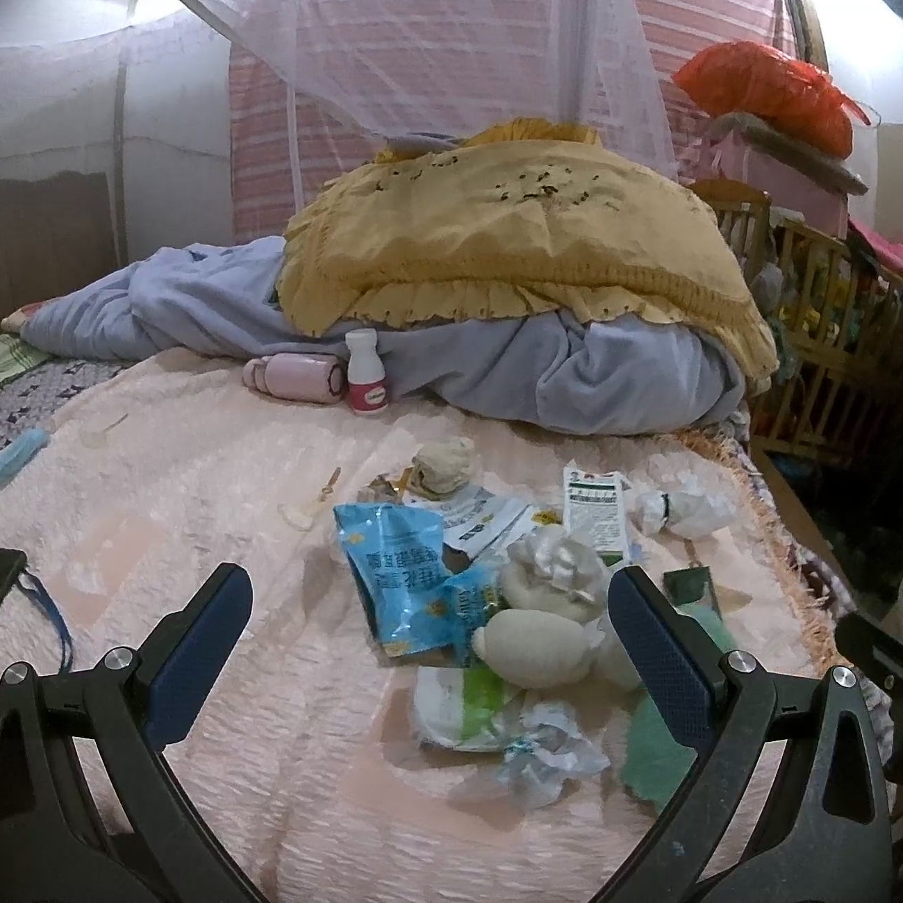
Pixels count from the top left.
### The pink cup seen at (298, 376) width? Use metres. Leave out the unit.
0.068

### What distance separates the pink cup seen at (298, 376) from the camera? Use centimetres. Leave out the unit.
56.3

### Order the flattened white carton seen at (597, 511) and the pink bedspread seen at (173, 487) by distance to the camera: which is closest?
flattened white carton

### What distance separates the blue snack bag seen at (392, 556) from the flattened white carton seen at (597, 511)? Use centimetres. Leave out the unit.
16.2

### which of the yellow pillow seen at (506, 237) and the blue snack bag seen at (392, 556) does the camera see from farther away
yellow pillow

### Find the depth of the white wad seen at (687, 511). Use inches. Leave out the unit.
13.1

